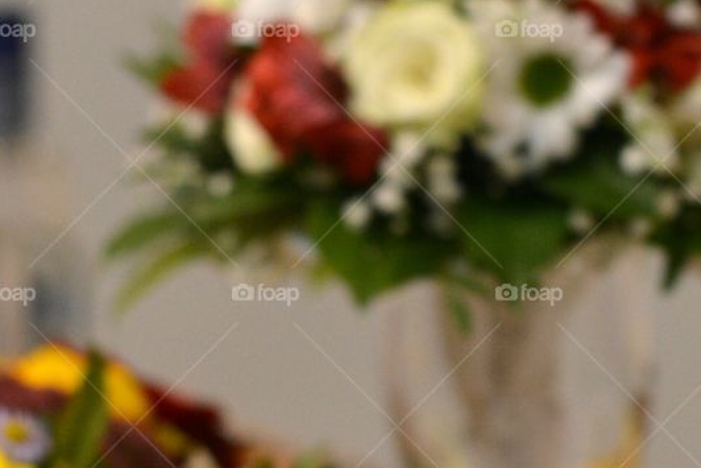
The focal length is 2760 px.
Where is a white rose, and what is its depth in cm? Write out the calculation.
Pixel: (417, 69)
Edge pixels: (363, 23), (473, 123)
Size in the image = √((473 − 363)² + (123 − 23)²) = 149 px
Real size ≈ 6.3 cm
Distance = focal length × real size ÷ size in the image = 2760 × 6.3 ÷ 149 = 116.7 cm
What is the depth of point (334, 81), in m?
1.184
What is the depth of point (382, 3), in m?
1.189
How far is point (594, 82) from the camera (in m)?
1.171
